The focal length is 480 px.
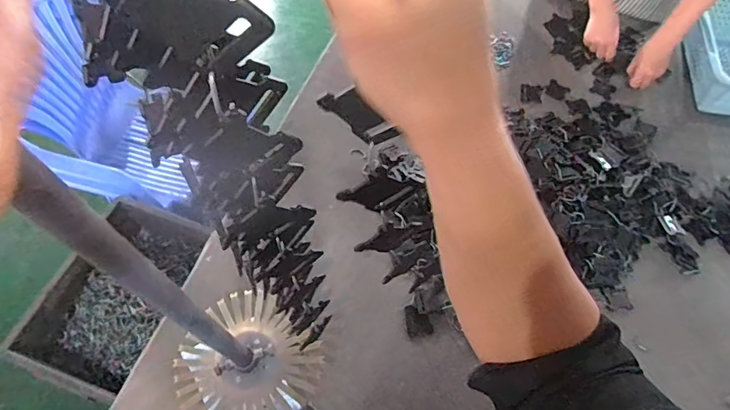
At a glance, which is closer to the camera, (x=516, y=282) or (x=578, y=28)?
(x=516, y=282)

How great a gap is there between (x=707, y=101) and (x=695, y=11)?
8.21 inches

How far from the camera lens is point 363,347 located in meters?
0.784

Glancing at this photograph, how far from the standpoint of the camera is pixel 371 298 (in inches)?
31.29

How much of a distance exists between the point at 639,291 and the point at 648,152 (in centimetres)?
31.7

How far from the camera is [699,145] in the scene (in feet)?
3.342

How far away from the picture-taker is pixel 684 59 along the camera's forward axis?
3.681 ft

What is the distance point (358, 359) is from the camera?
0.779 m

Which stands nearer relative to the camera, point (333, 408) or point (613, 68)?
point (333, 408)

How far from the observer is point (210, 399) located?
0.729 metres

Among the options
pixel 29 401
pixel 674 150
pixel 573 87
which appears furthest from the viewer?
pixel 29 401

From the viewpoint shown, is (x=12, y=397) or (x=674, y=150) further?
(x=12, y=397)

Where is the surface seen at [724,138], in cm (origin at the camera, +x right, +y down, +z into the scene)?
(79.2, -14.5, 103.3)

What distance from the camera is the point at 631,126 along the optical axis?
1.030 meters

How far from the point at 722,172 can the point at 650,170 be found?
0.194 m

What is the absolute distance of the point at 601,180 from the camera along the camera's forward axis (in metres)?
0.925

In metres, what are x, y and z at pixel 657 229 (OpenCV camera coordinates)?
(0.562, 0.047, 0.903)

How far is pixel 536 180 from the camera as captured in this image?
0.898 meters

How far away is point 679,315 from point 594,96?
497mm

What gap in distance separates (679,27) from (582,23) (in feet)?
0.689

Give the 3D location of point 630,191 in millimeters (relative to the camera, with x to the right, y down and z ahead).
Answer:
(520, -25, 922)

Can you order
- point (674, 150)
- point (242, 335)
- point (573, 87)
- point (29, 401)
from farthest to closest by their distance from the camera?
point (29, 401), point (573, 87), point (674, 150), point (242, 335)

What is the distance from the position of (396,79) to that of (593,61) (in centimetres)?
112.7
